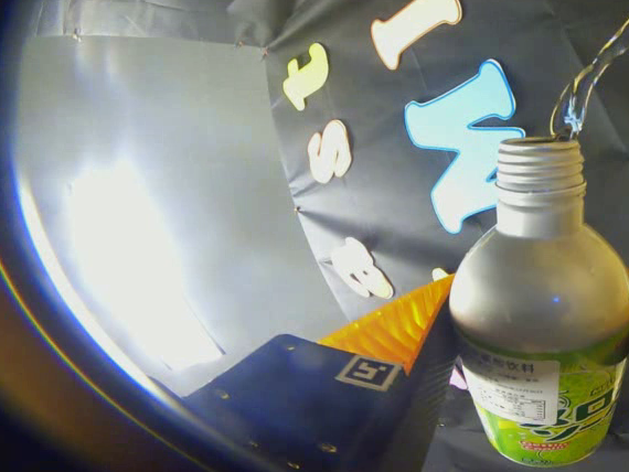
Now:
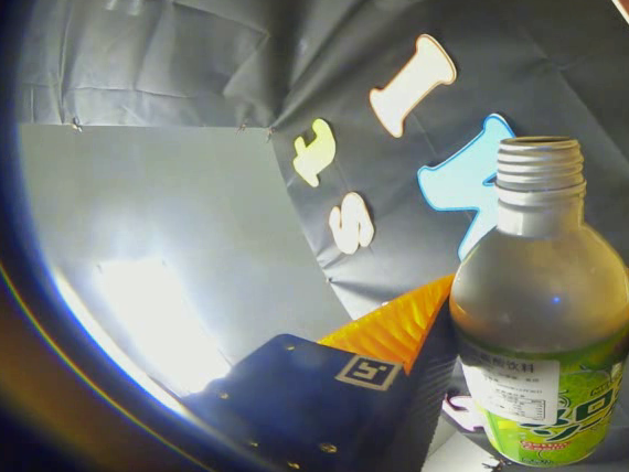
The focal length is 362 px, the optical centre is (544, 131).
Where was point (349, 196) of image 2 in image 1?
[332, 124]
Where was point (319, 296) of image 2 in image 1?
[286, 226]
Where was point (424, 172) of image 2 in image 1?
[411, 107]
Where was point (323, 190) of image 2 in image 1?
[308, 114]
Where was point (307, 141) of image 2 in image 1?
[301, 64]
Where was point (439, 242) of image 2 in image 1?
[414, 180]
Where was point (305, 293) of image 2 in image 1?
[271, 222]
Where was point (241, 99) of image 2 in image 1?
[243, 17]
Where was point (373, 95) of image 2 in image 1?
[375, 26]
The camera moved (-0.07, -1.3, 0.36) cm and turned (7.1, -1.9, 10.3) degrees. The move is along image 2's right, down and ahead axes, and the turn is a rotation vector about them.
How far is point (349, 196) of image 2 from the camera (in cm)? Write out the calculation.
In image 1: (332, 124)
Lens distortion: too large to triangulate
Depth by eye ≈ 92.3 cm
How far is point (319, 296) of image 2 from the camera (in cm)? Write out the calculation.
In image 1: (286, 226)
Lens distortion: too large to triangulate
Depth by eye ≈ 100.4 cm
